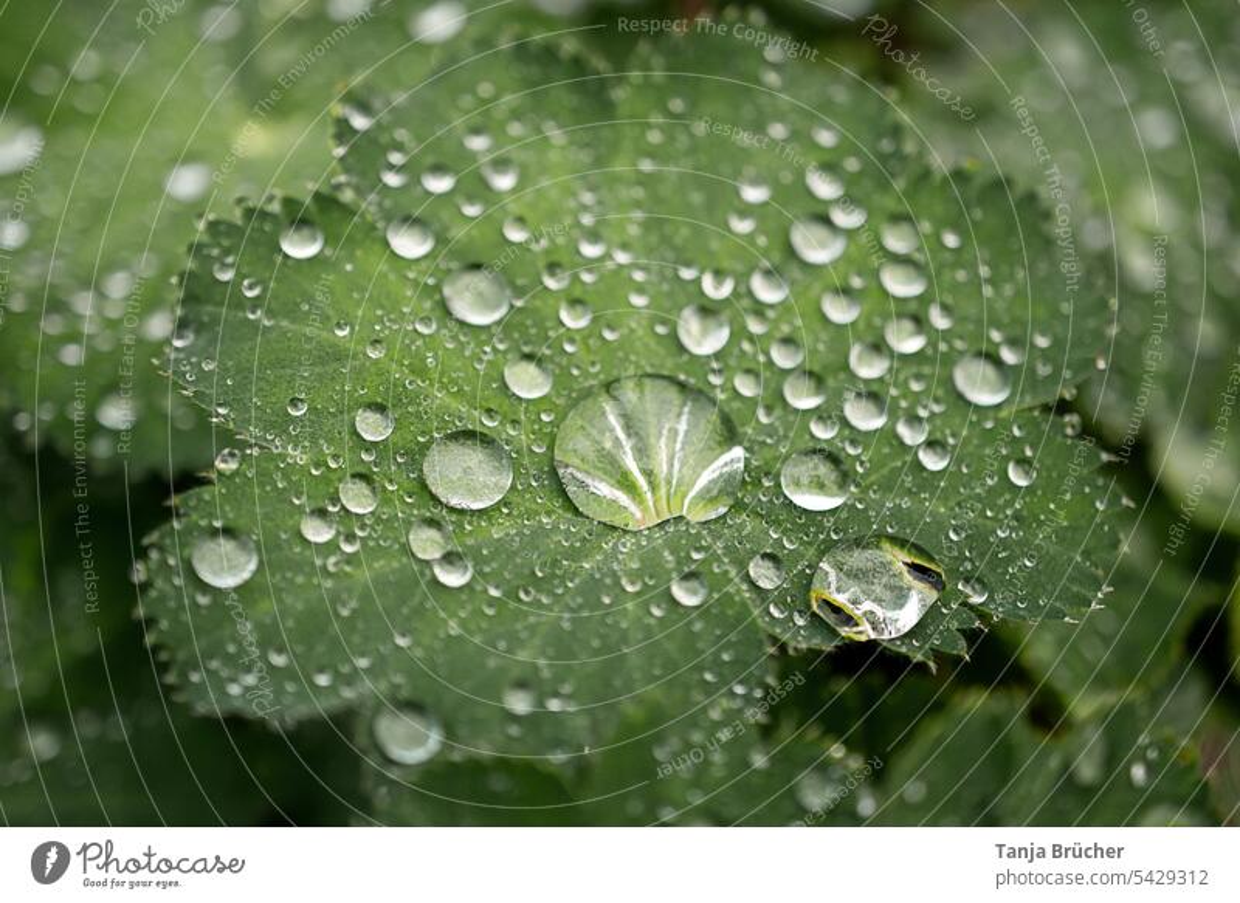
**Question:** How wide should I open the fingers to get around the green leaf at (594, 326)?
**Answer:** ~1.9 inches

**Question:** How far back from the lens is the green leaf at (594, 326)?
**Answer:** ~2.4 inches

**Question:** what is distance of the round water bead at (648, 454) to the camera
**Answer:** ~2.3 inches

